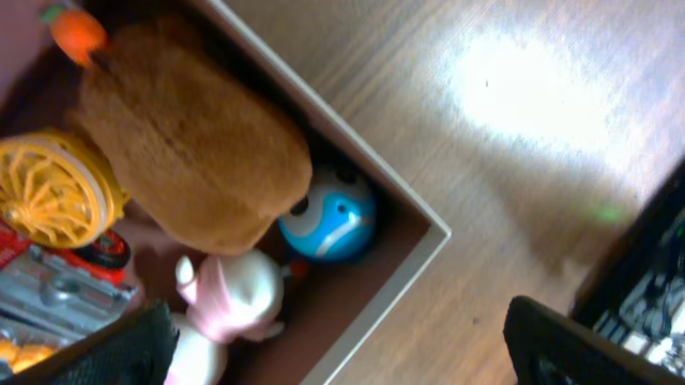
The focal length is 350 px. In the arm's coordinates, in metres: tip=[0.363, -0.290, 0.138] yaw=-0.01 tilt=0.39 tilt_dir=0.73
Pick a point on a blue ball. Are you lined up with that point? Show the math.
Blue ball: pixel (326, 225)
Where the gripper would land: (288, 218)
Gap right in the image: about 0.019 m
Gap up in the image: about -0.002 m
Image right, in the arm's axes = (cos(yaw), sin(yaw)) = (cos(-0.01), sin(-0.01)) = (1.000, -0.010)
Image up, in the arm's axes = (-sin(yaw), cos(yaw)) = (0.010, 1.000)
Move = gap right * image right + gap up * image up = 0.019 * (1.000, -0.010) + (-0.002) * (0.010, 1.000) = (0.019, -0.002) m
Target = tip + move = (0.363, -0.290) + (0.019, -0.002) = (0.382, -0.292) m
Distance to move = sqrt(0.019^2 + (-0.002)^2) = 0.019 m
Lined up (within 0.02 m)? 0.019 < 0.02, so yes
